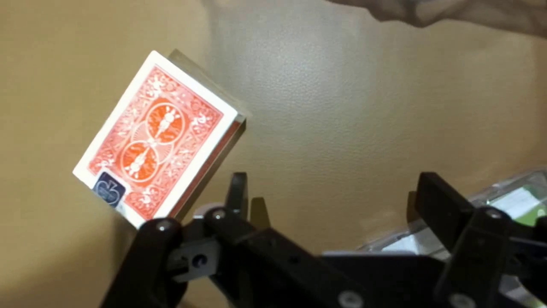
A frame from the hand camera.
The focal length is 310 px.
Is the card box at pixel [155, 137] more than 0.1 metres wide, edge to edge?
Options: No | Yes
No

